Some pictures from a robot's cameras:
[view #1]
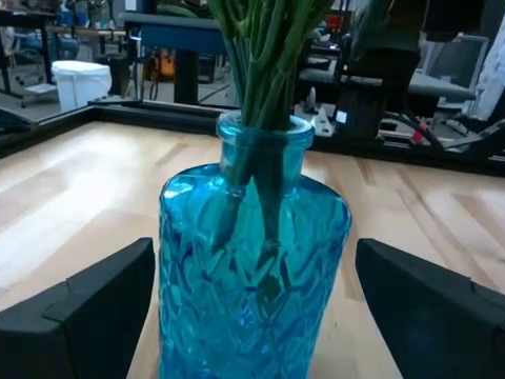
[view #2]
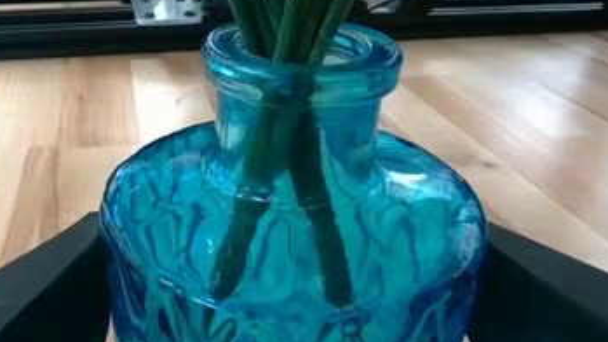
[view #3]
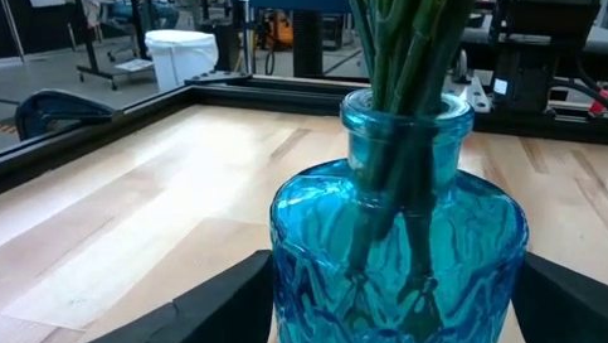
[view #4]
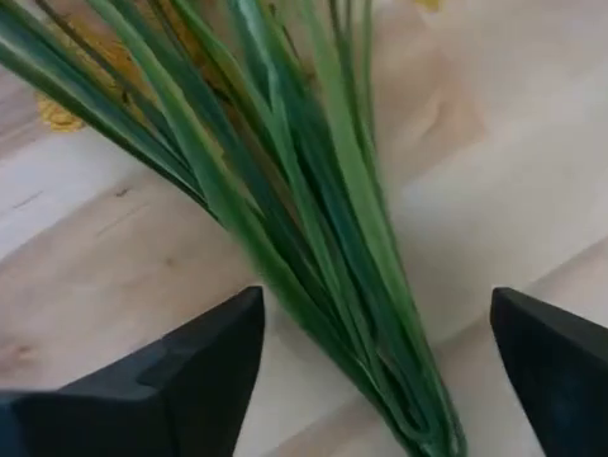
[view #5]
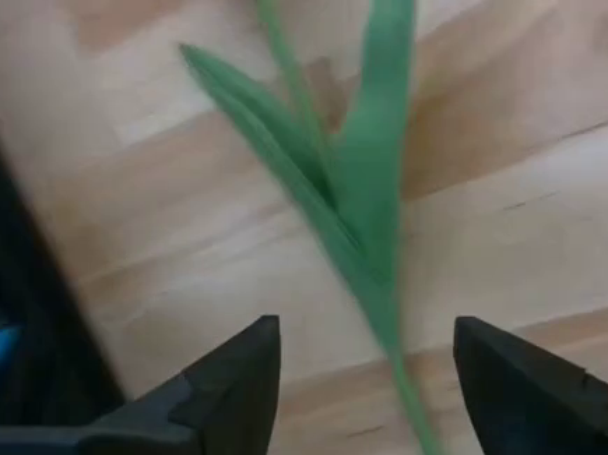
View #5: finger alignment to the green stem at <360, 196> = left by 0.2 centimetres and up by 2.9 centimetres
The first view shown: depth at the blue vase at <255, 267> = 9.7 centimetres
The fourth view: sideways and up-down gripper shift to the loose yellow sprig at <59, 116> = left by 8.1 centimetres and up by 4.8 centimetres
